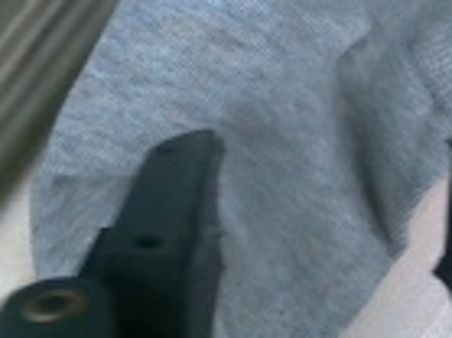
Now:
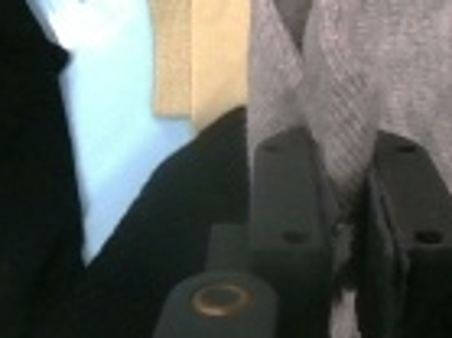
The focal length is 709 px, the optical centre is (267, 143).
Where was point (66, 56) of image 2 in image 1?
out of view
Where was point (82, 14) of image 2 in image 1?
out of view
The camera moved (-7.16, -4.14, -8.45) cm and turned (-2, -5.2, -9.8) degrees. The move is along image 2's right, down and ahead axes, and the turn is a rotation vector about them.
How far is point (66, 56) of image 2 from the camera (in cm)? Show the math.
In image 1: out of view, so can't triangulate
Depth ~ 22.3 cm
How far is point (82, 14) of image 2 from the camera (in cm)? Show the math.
In image 1: out of view, so can't triangulate
Depth ~ 22.5 cm
